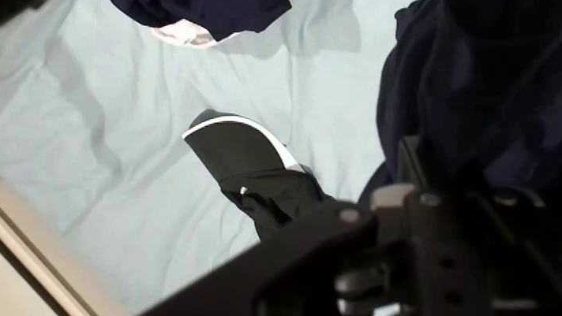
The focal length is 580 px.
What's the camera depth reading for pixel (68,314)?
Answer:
169.7 centimetres
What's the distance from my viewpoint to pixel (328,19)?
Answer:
54.9 centimetres
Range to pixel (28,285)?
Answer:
169.6 centimetres
